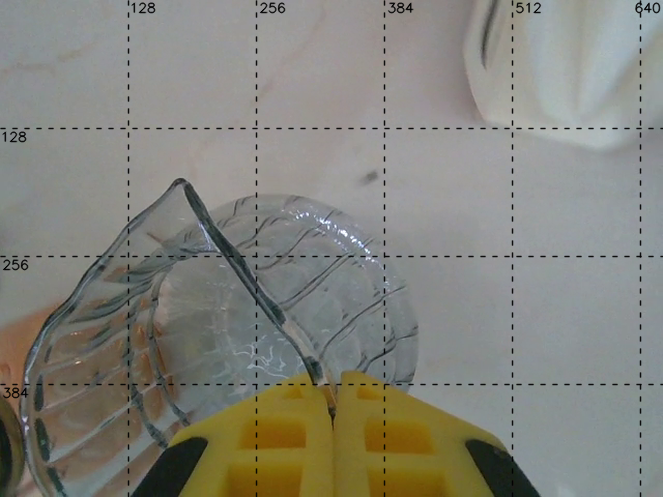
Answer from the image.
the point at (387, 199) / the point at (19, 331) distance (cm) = 26
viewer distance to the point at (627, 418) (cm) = 18
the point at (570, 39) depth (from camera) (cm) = 16
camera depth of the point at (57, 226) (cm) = 26
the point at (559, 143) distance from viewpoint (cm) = 18
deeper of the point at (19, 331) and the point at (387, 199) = point at (19, 331)
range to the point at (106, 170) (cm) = 25
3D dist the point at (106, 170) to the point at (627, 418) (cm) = 30
